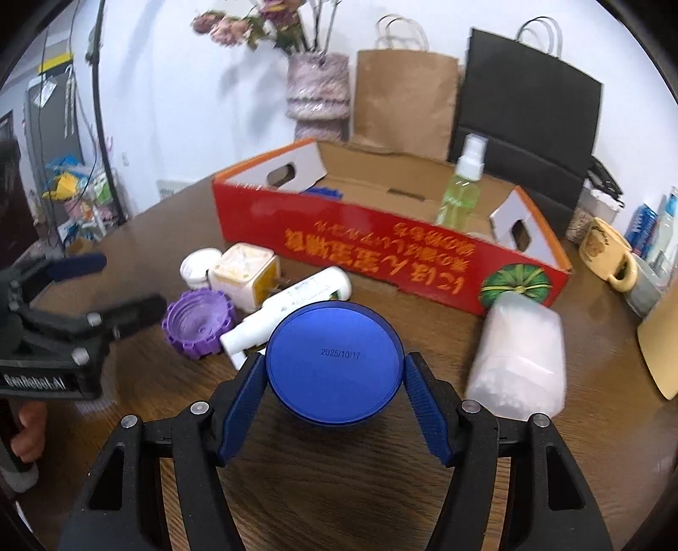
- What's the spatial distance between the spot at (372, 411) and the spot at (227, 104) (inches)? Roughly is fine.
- About 33 in.
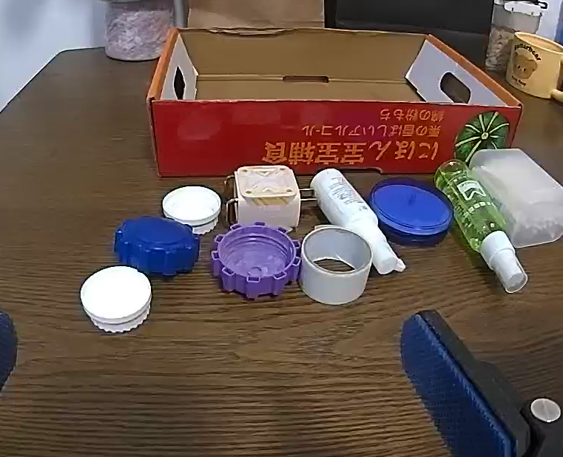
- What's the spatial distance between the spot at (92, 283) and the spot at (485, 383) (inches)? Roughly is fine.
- About 9 in.
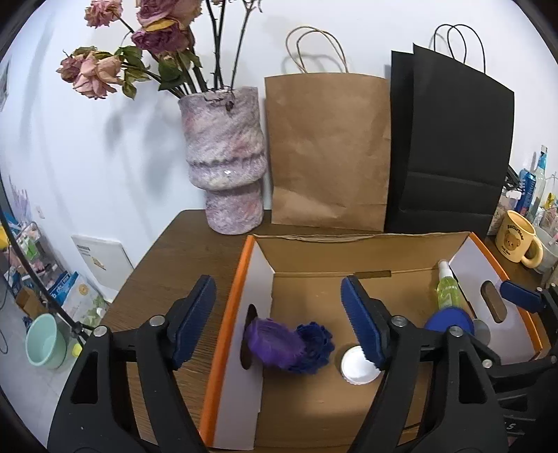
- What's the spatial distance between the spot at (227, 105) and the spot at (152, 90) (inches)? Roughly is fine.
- About 10 in.
